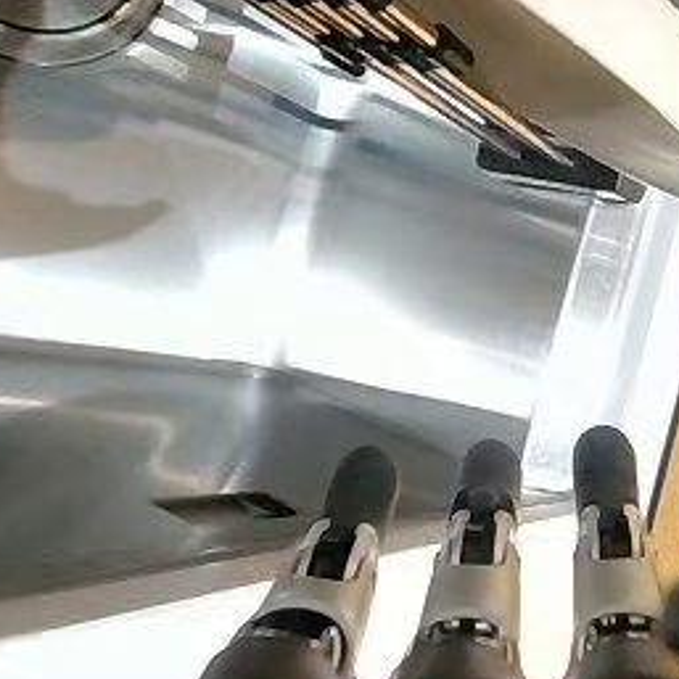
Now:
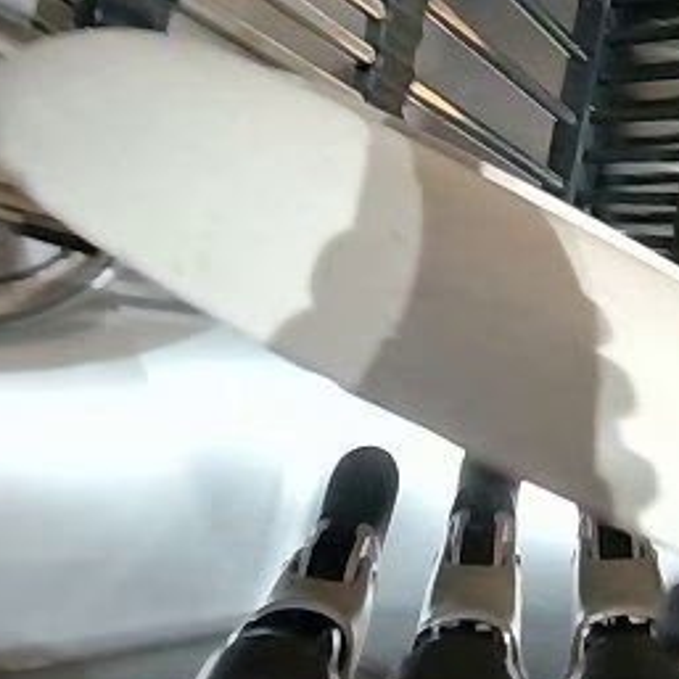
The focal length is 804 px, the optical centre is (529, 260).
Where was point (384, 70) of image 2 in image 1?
out of view
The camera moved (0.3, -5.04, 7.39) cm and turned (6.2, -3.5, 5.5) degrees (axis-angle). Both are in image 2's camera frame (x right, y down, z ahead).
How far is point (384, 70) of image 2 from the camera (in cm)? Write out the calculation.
Same point in image 1: out of view, so can't triangulate
Estimated depth ~ 26.8 cm
